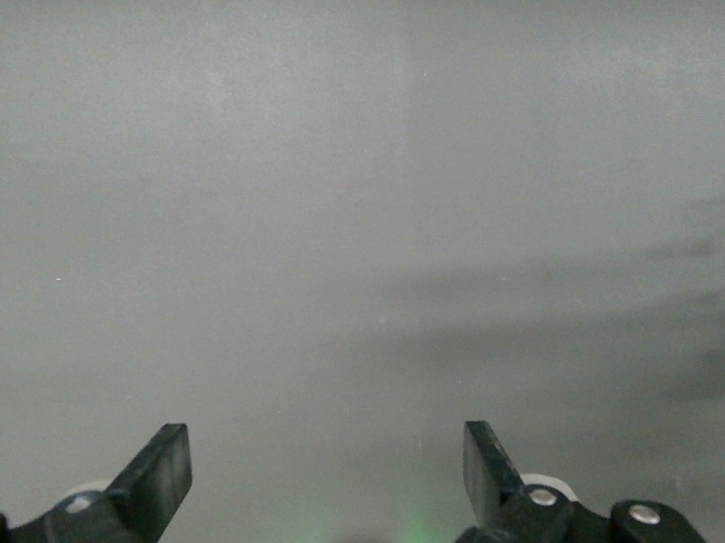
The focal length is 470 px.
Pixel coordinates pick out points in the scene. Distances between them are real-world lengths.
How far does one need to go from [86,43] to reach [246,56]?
174mm

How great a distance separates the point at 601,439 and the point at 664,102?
43.3 cm

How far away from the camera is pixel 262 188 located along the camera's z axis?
54.7 cm

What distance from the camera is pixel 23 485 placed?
629 mm

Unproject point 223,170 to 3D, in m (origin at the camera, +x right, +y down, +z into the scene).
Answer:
(-0.161, -0.117, 0.541)

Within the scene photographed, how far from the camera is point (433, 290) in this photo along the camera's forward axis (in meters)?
0.581

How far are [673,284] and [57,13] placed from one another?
779 millimetres

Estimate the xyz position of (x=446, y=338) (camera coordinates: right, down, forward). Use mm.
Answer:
(106, 85, 596)

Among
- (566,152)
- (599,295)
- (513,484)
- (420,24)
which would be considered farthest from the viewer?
(599,295)

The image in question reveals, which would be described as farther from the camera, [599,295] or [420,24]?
[599,295]

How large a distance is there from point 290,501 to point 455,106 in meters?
0.558

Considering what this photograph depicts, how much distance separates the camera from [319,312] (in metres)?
0.584

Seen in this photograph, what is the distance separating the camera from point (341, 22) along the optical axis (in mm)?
509

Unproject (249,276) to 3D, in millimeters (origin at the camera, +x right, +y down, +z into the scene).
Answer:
(-138, 7, 571)

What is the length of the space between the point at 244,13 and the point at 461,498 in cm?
66.8

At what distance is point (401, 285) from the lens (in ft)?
1.899

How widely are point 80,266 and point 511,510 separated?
597 millimetres

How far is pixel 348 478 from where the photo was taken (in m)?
0.640

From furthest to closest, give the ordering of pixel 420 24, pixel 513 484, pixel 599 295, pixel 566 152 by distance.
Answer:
1. pixel 599 295
2. pixel 566 152
3. pixel 420 24
4. pixel 513 484

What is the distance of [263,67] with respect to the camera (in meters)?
0.517

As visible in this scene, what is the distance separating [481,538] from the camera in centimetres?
8.4

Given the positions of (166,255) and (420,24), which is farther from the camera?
(166,255)

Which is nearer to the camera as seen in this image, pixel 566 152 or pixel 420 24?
pixel 420 24
